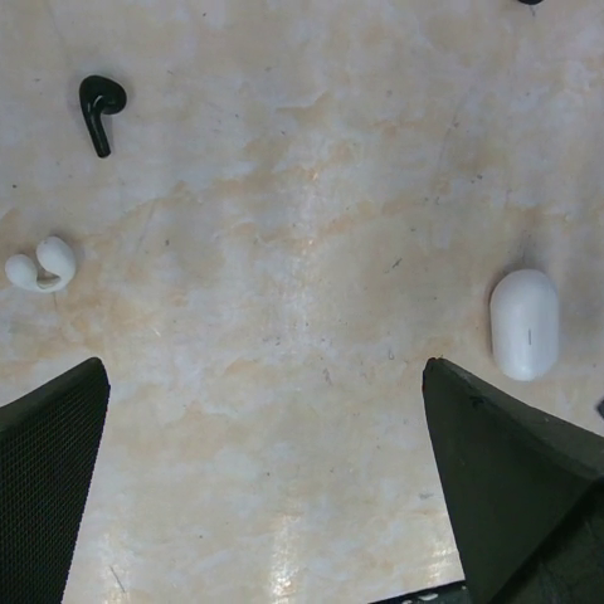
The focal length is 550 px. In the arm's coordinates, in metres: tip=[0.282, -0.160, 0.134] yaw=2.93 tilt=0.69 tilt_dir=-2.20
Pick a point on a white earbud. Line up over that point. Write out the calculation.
White earbud: pixel (54, 254)
Where the gripper would land: (186, 284)
Error right in the image ~ -0.057 m
Error up in the image ~ 0.018 m
Image right, in the arm's axes = (cos(yaw), sin(yaw)) = (cos(2.93), sin(2.93)) = (-0.978, 0.210)
Image up, in the arm's axes = (-sin(yaw), cos(yaw)) = (-0.210, -0.978)
Move = error right * image right + error up * image up = -0.057 * (-0.978, 0.210) + 0.018 * (-0.210, -0.978) = (0.052, -0.030) m
Goal = tip + move = (0.282, -0.160) + (0.052, -0.030) = (0.334, -0.190) m
Distance to move = sqrt(0.052**2 + (-0.030)**2) = 0.060 m
Lined up to begin with (within 0.02 m)? 0.060 >= 0.02, so no
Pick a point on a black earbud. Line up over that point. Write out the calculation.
Black earbud: pixel (102, 97)
Where the gripper would land: (186, 284)
Error right in the image ~ -0.034 m
Error up in the image ~ 0.081 m
Image right, in the arm's axes = (cos(yaw), sin(yaw)) = (cos(2.93), sin(2.93)) = (-0.978, 0.210)
Image up, in the arm's axes = (-sin(yaw), cos(yaw)) = (-0.210, -0.978)
Move = error right * image right + error up * image up = -0.034 * (-0.978, 0.210) + 0.081 * (-0.210, -0.978) = (0.016, -0.086) m
Goal = tip + move = (0.282, -0.160) + (0.016, -0.086) = (0.298, -0.246) m
Distance to move = sqrt(0.016**2 + (-0.086)**2) = 0.087 m
Lined up to begin with (within 0.02 m)? 0.087 >= 0.02, so no
